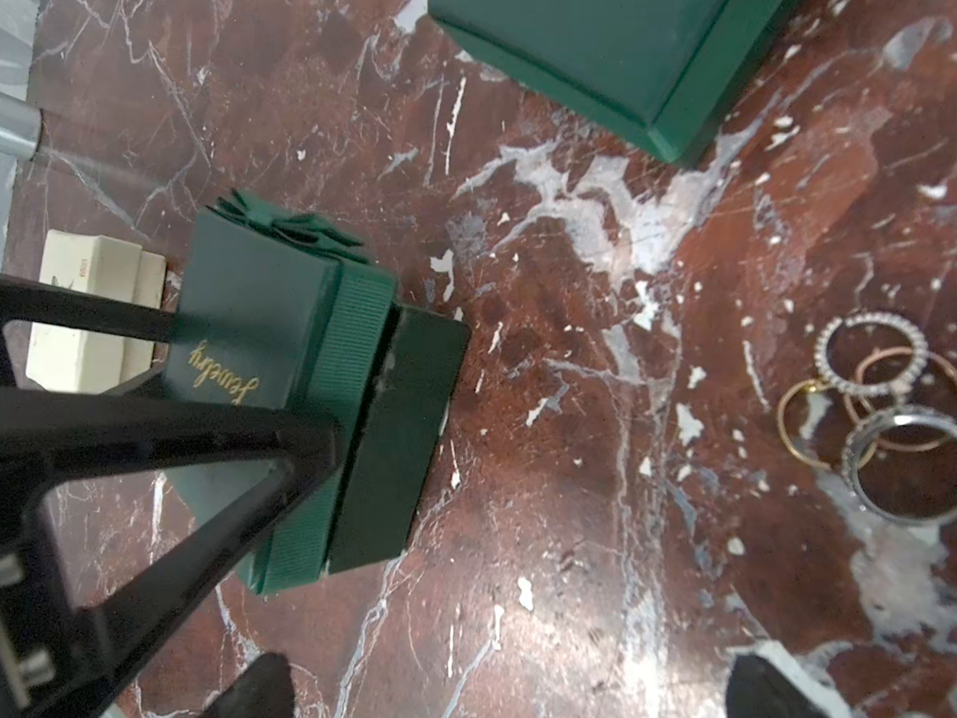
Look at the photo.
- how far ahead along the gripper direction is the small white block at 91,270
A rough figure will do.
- About 21 centimetres.
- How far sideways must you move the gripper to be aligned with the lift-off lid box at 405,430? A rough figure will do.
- 3 centimetres to the left.
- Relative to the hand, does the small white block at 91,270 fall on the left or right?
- Left.
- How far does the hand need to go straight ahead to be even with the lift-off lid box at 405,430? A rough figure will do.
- About 8 centimetres.
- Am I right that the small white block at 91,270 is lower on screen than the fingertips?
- No.
